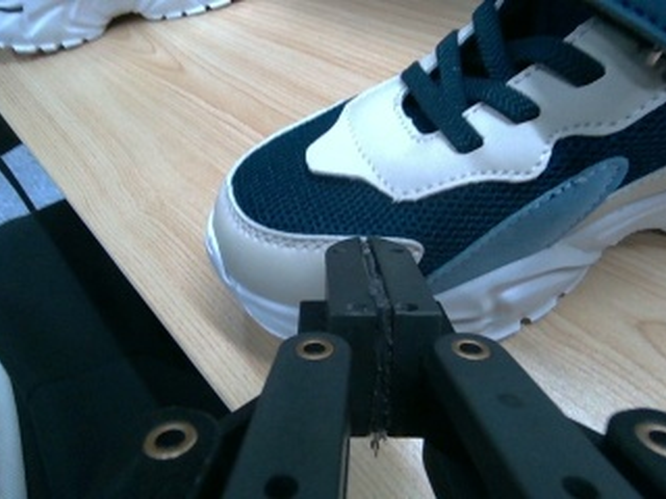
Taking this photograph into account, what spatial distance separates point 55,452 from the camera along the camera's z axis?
204mm

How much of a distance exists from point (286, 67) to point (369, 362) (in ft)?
0.74

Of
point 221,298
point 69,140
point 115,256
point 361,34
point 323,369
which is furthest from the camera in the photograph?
point 361,34

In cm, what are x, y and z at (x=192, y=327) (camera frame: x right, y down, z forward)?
(-4.9, 2.7, 15.8)

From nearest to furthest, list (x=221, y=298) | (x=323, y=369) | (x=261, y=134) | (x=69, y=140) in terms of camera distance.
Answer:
(x=323, y=369), (x=221, y=298), (x=261, y=134), (x=69, y=140)

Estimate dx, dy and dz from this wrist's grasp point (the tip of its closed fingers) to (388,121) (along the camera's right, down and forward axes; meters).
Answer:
(0.008, -0.041, 0.011)

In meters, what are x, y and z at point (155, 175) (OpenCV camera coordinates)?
(-0.086, -0.036, 0.216)

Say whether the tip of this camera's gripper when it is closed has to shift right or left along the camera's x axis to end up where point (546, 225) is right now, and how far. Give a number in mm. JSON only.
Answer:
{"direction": "right", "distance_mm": 47}

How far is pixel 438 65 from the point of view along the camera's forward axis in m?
0.13

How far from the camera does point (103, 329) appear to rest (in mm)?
248

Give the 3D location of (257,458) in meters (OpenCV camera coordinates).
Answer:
(-0.009, 0.023, 0.051)

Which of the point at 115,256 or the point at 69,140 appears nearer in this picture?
the point at 115,256

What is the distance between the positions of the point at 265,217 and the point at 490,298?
0.06 m

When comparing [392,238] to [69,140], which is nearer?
[392,238]

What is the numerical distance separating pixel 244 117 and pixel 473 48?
0.466 ft

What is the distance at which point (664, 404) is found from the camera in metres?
0.12

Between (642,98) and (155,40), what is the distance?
1.018 feet

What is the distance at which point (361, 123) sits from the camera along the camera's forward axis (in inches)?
5.02

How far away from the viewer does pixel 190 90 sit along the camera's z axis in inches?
10.31

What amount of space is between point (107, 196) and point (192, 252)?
64 mm

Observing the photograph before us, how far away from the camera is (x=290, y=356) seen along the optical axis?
69 mm

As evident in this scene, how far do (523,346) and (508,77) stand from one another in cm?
7.7

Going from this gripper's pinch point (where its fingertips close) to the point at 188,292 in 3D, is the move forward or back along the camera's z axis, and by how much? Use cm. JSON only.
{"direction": "forward", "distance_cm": 5.6}

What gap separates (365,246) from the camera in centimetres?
9.7

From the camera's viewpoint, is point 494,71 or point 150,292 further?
point 150,292

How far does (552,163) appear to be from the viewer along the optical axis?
0.10 m

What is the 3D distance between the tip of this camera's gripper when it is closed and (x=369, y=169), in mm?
28
